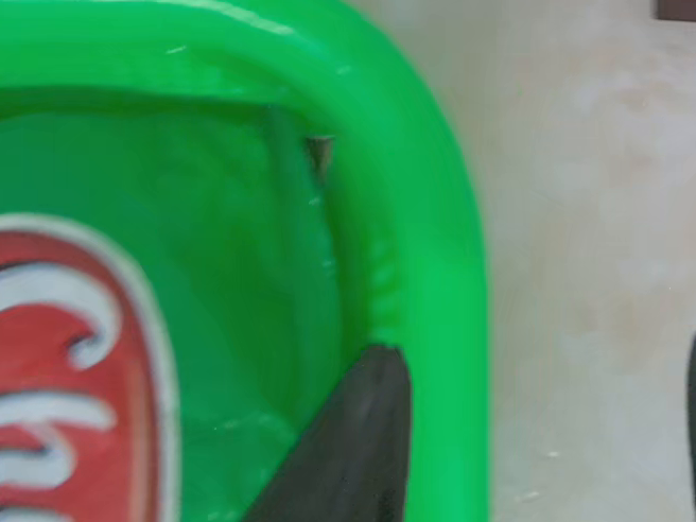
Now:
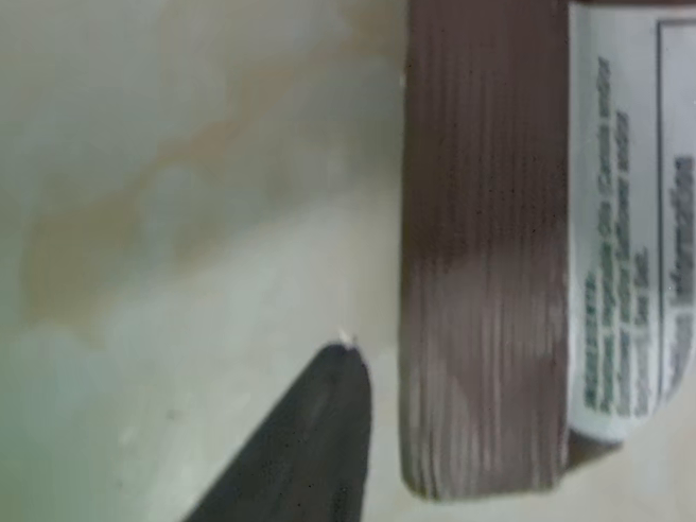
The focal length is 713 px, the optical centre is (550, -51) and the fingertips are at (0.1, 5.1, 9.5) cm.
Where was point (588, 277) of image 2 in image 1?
out of view
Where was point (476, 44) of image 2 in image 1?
out of view
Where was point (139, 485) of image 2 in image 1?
[538, 11]
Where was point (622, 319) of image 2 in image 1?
out of view
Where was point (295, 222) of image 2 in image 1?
out of view
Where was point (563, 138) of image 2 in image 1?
out of view
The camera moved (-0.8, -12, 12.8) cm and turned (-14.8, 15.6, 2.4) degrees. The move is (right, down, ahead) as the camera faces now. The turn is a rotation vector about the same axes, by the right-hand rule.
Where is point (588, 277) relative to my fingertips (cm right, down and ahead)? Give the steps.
Match in image 1: out of view, so can't triangulate
Depth by eye: about 11.1 cm
Right of the camera: about 0.6 cm
Down from the camera: about 4.7 cm
From the fingertips = (right, down, depth) - fingertips = (0.6, 4.7, 11.1) - (0.1, 5.1, 9.5) = (0.5, -0.4, 1.6) cm
Would the fingertips close on that exact spot? no
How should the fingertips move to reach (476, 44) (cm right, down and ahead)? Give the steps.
Match in image 1: out of view, so can't triangulate
Depth by eye: about 10.4 cm
Right of the camera = (x - centre x) * depth / focal length = (476 - 550) * 10.4 / 713 = -1.1 cm
Down from the camera = (y - centre y) * depth / focal length = (44 - (-51)) * 10.4 / 713 = 1.4 cm
From the fingertips = (right, down, depth) - fingertips = (-1.1, 1.4, 10.4) - (0.1, 5.1, 9.5) = (-1.2, -3.7, 0.9) cm
Would the fingertips close on that exact spot? no
